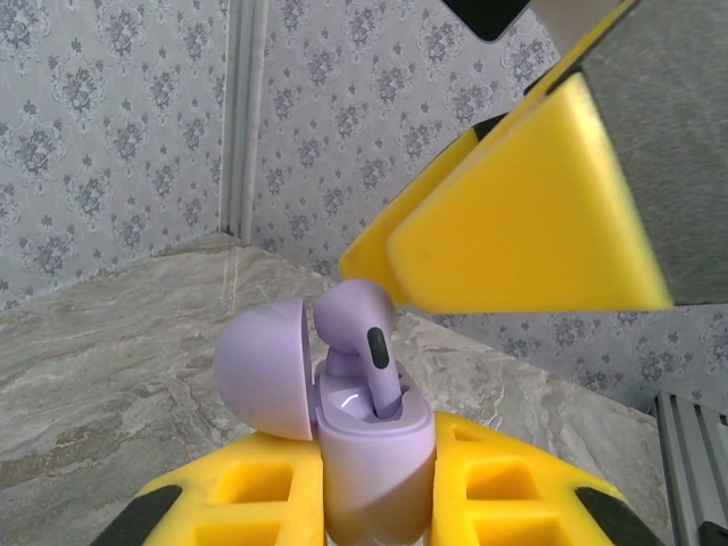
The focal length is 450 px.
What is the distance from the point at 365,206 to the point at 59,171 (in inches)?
16.41

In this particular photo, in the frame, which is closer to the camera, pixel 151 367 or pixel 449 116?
pixel 151 367

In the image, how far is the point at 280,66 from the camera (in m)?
0.705

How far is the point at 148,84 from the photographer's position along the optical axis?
588 mm

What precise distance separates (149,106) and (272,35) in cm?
22.6

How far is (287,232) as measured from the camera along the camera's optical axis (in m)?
0.813

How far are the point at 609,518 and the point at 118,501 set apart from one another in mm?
379

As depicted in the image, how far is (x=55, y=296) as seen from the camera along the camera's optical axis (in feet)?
1.761

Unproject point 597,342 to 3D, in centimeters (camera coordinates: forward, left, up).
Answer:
(62.6, -33.4, -9.8)

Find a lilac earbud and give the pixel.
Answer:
(358, 325)

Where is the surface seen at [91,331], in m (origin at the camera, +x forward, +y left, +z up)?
(0.494, 0.301, -0.065)

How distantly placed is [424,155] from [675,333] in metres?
0.413

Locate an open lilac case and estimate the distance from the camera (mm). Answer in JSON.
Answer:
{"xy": [375, 448], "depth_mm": 71}

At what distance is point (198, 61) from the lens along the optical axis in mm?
650

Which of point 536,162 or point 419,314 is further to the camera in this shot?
point 419,314

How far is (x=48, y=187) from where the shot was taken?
51.9 centimetres

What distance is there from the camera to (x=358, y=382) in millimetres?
82

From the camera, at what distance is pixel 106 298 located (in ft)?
1.810
